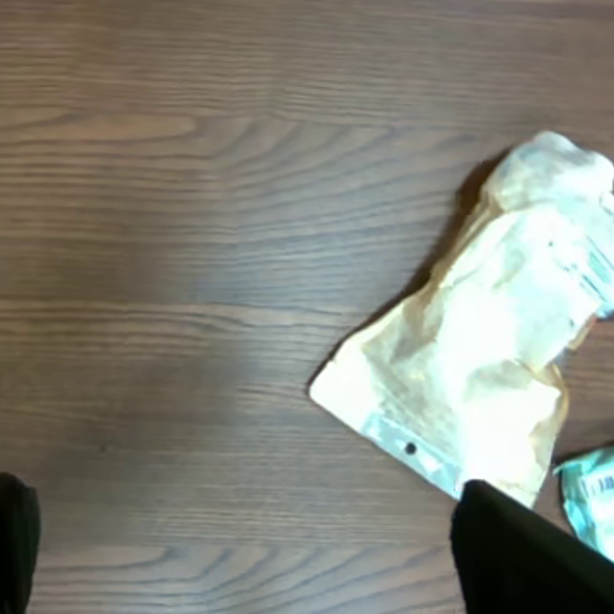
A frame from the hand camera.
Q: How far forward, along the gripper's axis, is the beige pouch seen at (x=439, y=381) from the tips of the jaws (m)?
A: Estimated 0.212 m.
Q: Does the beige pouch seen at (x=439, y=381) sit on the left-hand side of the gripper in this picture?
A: No.
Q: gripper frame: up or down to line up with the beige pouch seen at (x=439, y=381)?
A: The gripper should go down.
